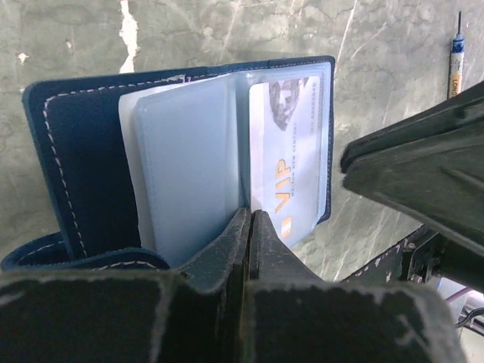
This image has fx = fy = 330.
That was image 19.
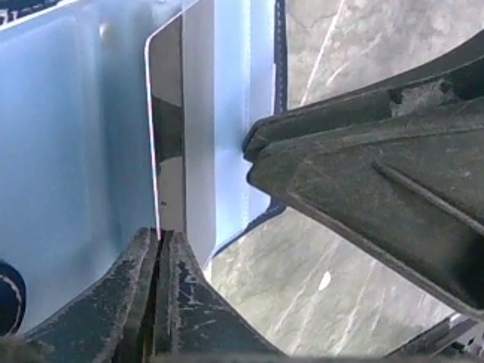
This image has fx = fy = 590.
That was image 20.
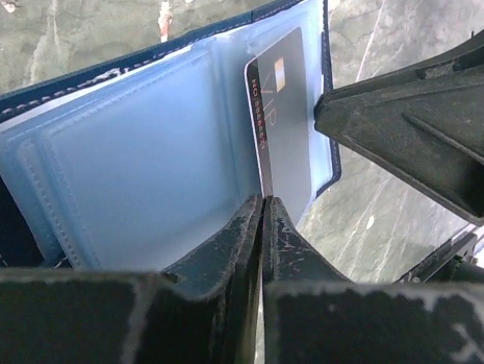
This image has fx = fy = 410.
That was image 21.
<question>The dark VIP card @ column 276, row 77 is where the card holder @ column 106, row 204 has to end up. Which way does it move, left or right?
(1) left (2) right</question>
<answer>2</answer>
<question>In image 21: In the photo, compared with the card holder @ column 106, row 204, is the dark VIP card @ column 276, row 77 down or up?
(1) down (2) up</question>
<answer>2</answer>
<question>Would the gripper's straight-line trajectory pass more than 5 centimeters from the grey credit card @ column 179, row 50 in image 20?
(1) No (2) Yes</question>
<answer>1</answer>
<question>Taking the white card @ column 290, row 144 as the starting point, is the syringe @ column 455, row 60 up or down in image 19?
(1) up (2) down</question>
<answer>1</answer>
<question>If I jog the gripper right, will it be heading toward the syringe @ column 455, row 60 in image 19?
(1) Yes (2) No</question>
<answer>1</answer>
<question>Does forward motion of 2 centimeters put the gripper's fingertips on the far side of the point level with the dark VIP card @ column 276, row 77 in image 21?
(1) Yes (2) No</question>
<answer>2</answer>
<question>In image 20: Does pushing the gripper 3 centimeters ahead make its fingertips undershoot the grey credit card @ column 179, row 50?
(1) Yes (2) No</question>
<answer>1</answer>
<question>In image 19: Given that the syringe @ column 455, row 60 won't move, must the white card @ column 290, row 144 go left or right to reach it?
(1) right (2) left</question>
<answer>1</answer>
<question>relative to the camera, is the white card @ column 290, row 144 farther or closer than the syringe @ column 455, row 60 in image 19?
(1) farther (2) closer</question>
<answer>2</answer>
